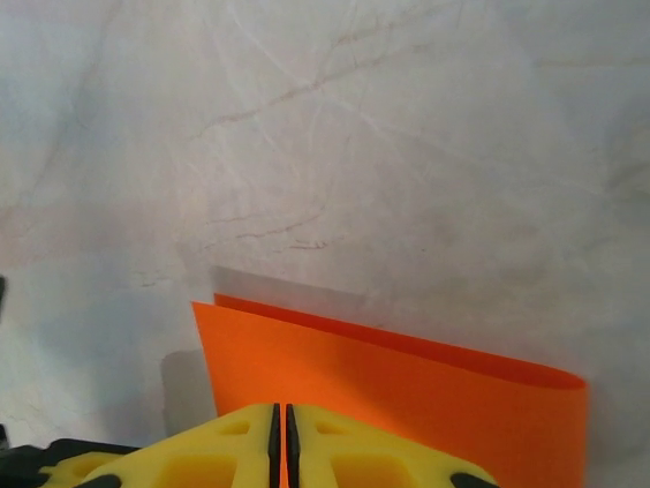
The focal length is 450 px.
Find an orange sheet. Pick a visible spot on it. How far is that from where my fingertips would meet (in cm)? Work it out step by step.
Where the fingertips would meet: pixel (282, 426), depth ≈ 9.3 cm
Orange sheet: pixel (505, 414), depth ≈ 8.5 cm
Forward = object depth − fingertip depth = 8.5 − 9.3 = -0.8 cm
Right of the fingertips ≈ 4.2 cm
Down from the fingertips ≈ -0.5 cm
Total distance = √(forward² + right² + down²) = √((-0.8)² + 4.2² + (-0.5)²) = 4.3 cm
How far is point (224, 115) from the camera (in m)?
0.123
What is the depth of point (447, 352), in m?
0.092
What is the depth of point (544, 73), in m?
0.074
